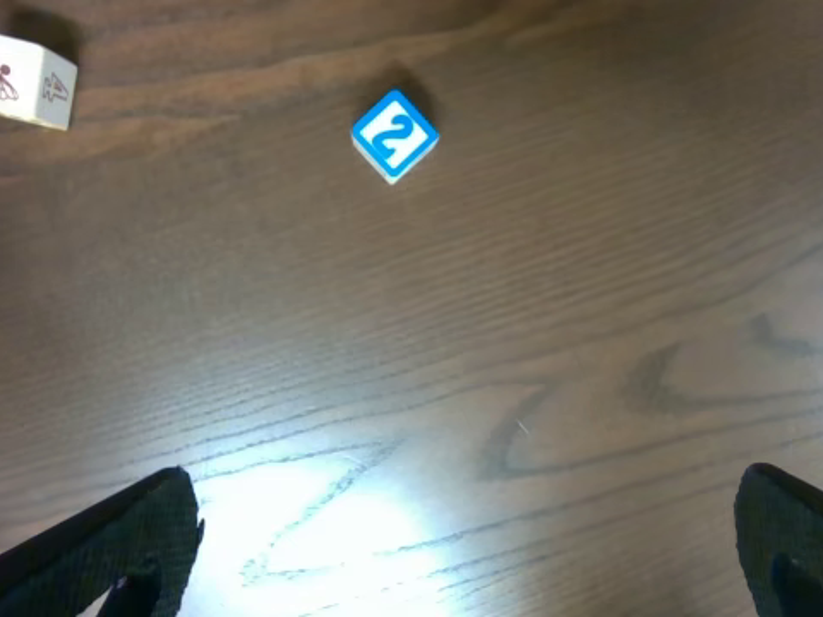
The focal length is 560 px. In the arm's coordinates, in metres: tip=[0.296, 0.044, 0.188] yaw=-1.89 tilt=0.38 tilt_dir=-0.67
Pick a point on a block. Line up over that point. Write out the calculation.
Block: at (14, 77)
Where the gripper would land: (407, 346)
Gap right in the image ≈ -0.165 m
Gap up in the image ≈ 0.119 m
Image right, in the arm's axes = (cos(yaw), sin(yaw)) = (cos(-1.89), sin(-1.89)) = (-0.314, -0.949)
Image up, in the arm's axes = (-sin(yaw), cos(yaw)) = (0.949, -0.314)
Move = gap right · image right + gap up · image up = -0.165 · (-0.314, -0.949) + 0.119 · (0.949, -0.314) = (0.165, 0.119) m
New position = tip + move = (0.296, 0.044) + (0.165, 0.119) = (0.461, 0.163) m
Distance to move = √(0.165² + 0.119²) = 0.203 m
Lined up before moving (within 0.02 m)? 0.203 ≥ 0.02, so no
